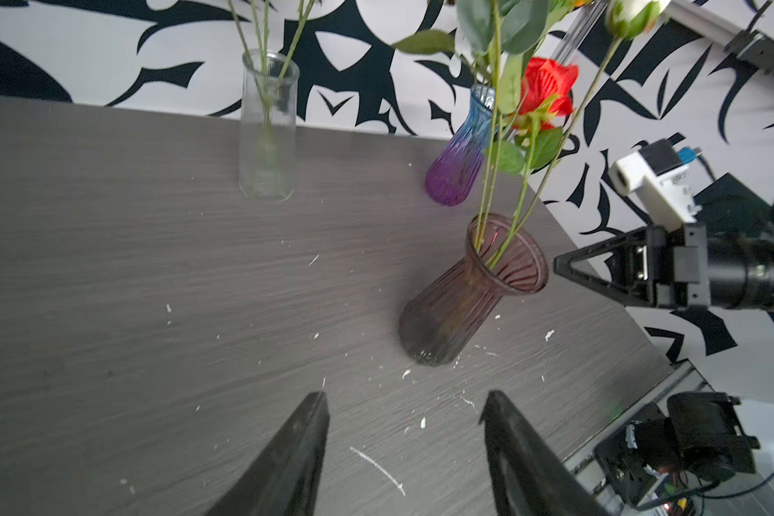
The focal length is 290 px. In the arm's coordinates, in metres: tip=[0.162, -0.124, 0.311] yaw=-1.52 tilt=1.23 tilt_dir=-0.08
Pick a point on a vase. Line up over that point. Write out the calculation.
Vase: pixel (443, 317)
Going straight down, the gripper lands at: (300, 494)
Error right in the image ~ 0.129 m
Error up in the image ~ 0.159 m
Image right, in the arm's axes = (cos(yaw), sin(yaw)) = (cos(-1.52), sin(-1.52)) = (0.051, -0.999)
Image up, in the arm's axes = (-sin(yaw), cos(yaw)) = (0.999, 0.051)
Move = error right * image right + error up * image up = 0.129 * (0.051, -0.999) + 0.159 * (0.999, 0.051) = (0.165, -0.121) m
New position = tip + move = (0.162, -0.124) + (0.165, -0.121) = (0.327, -0.245) m
Length of the move = sqrt(0.165**2 + (-0.121)**2) = 0.205 m
Lined up already (within 0.02 m)? 0.205 >= 0.02, so no
